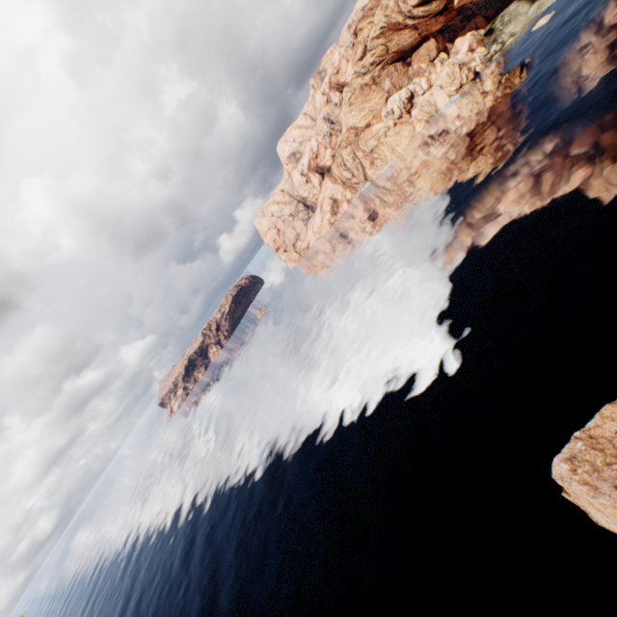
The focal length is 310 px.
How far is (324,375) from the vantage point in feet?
189

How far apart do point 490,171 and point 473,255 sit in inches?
804

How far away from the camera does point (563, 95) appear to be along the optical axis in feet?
157

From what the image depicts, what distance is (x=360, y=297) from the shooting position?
6525cm

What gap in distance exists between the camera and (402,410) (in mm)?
36594

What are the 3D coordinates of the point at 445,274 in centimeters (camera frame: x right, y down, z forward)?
(2023, -504, 4544)

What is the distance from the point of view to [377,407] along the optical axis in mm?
40469

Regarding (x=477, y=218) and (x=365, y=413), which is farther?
(x=477, y=218)

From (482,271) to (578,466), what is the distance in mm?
25400

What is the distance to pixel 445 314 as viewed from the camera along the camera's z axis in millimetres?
40250

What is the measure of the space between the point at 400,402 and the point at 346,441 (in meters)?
9.67

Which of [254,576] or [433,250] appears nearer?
[254,576]

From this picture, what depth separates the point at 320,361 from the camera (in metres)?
62.6

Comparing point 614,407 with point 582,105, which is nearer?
point 614,407

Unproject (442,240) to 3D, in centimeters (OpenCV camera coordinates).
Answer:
(2252, -1138, 5166)

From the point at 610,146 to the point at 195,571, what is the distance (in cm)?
8572

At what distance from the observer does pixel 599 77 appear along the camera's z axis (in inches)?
1708

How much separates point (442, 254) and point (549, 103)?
30.3m

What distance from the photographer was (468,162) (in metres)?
61.3

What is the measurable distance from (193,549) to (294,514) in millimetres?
33088

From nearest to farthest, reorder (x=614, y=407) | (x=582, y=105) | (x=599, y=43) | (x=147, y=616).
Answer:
(x=614, y=407), (x=582, y=105), (x=599, y=43), (x=147, y=616)

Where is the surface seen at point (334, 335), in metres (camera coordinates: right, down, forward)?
(5.36, 5.56, 64.69)

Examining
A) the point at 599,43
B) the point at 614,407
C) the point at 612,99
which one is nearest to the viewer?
the point at 614,407
